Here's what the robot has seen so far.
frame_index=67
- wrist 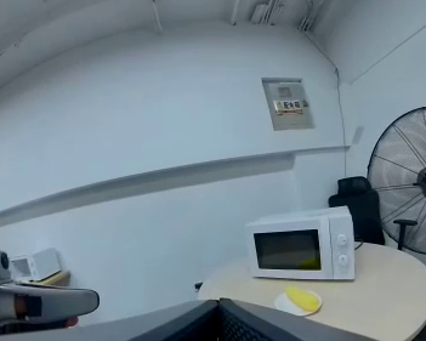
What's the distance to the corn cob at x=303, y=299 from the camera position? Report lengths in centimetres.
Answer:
44cm
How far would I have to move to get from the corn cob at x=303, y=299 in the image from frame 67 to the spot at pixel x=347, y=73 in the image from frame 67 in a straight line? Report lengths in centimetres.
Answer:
219cm
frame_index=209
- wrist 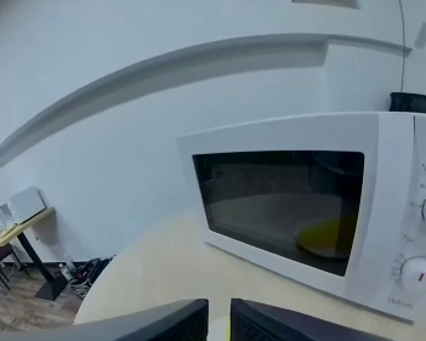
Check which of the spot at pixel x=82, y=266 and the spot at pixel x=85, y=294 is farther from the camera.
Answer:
the spot at pixel x=82, y=266
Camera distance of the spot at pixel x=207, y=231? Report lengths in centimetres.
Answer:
39cm
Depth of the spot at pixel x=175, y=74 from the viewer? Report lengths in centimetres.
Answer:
114cm
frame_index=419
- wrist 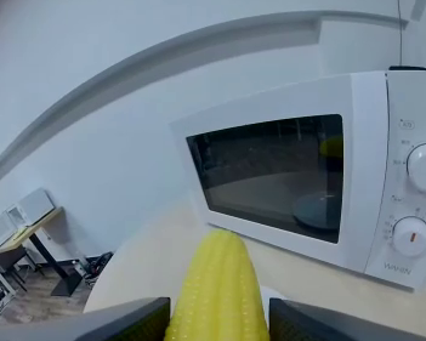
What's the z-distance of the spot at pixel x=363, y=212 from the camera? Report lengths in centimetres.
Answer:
16cm
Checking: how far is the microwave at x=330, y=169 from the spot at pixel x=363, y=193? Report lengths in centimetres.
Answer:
5cm
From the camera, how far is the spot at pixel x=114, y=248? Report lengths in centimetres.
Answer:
163cm
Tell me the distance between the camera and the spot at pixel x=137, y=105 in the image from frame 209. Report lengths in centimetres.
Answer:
120cm
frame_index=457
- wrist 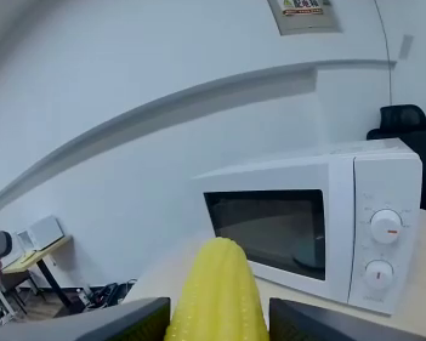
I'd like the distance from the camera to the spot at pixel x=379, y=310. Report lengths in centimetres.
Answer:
17cm
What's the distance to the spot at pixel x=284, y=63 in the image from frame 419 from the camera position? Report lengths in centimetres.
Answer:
105cm
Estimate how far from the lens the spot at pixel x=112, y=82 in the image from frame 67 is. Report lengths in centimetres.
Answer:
166cm
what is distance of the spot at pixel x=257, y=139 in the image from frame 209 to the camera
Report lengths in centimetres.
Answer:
23cm
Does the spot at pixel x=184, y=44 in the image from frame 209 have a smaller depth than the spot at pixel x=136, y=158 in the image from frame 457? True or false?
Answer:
true
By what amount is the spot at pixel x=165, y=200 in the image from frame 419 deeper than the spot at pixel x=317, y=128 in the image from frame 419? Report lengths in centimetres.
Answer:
122cm
